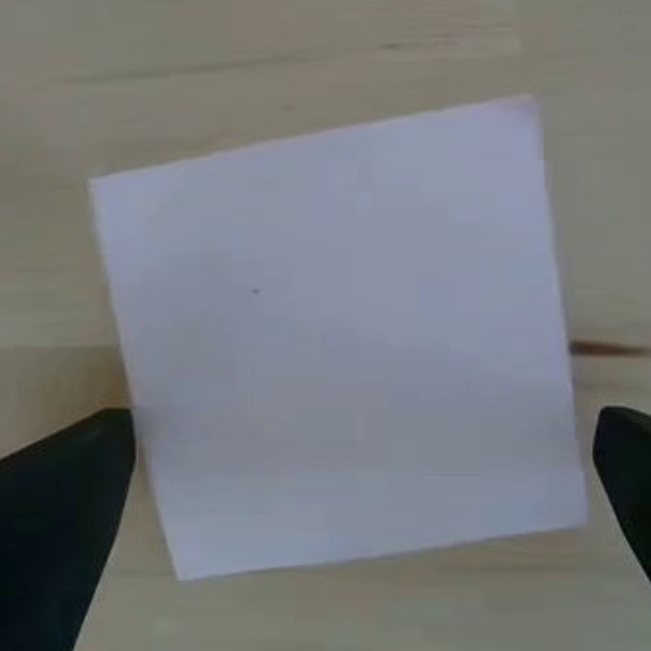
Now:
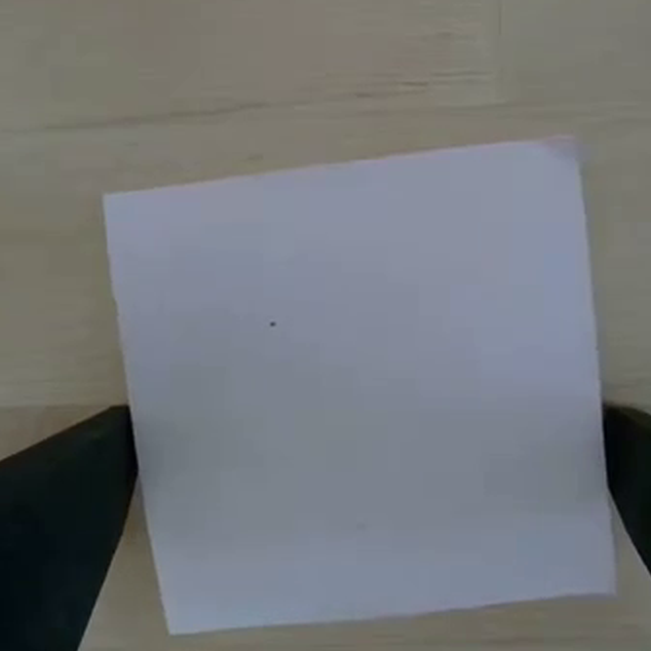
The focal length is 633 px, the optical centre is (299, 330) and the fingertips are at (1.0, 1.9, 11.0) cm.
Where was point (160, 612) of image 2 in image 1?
[168, 561]
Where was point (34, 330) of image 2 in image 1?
[64, 281]
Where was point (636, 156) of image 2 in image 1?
[640, 110]
